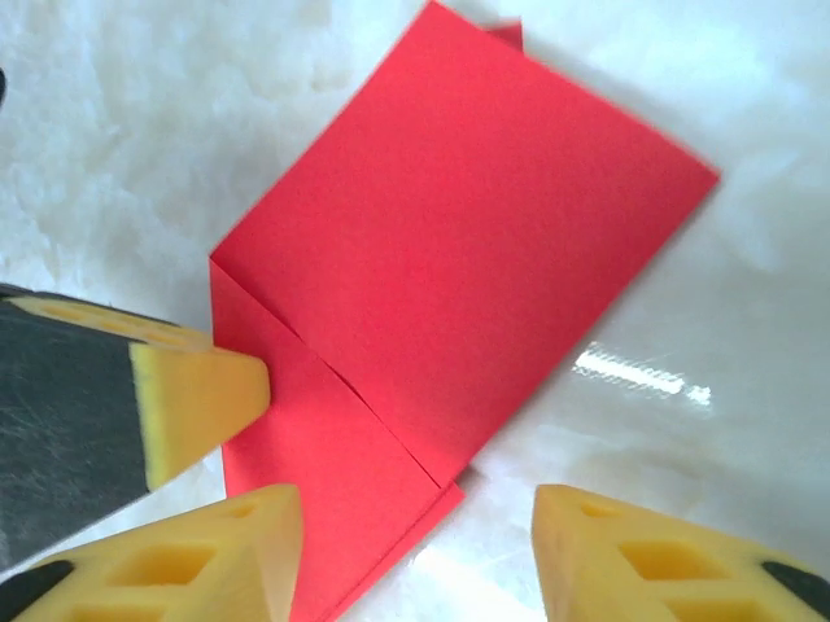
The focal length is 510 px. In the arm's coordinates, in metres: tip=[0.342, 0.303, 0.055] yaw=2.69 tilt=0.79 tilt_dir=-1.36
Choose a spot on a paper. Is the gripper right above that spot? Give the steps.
Paper: at (453, 272)
Spot straight below the gripper: (513, 473)
Error right in the picture: about -0.011 m
Error up in the picture: about 0.053 m
Picture right, in the arm's axes = (cos(yaw), sin(yaw)) = (cos(2.69), sin(2.69)) = (-0.900, 0.436)
Picture up, in the arm's axes = (-sin(yaw), cos(yaw)) = (-0.436, -0.900)
Move = error right * picture right + error up * picture up = -0.011 * (-0.900, 0.436) + 0.053 * (-0.436, -0.900) = (-0.013, -0.052) m
Target = tip + move = (0.342, 0.303) + (-0.013, -0.052) = (0.329, 0.251) m
Length of the move = sqrt((-0.013)^2 + (-0.052)^2) = 0.054 m
Lined up (within 0.02 m)? 0.054 >= 0.02, so no
